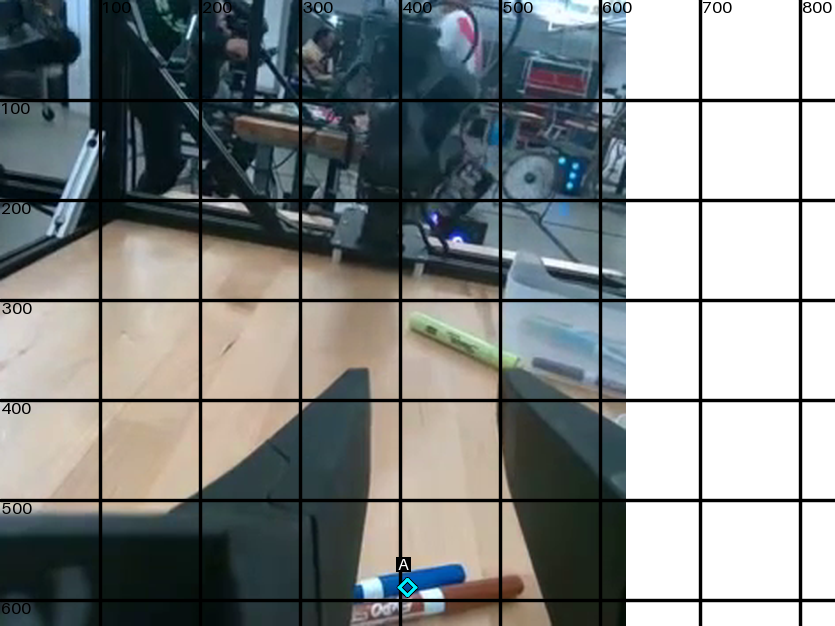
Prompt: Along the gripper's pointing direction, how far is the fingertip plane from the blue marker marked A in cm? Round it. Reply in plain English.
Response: Something like 13 cm.

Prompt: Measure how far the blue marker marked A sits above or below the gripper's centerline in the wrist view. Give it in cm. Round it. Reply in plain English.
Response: Nudge it 18 cm down.

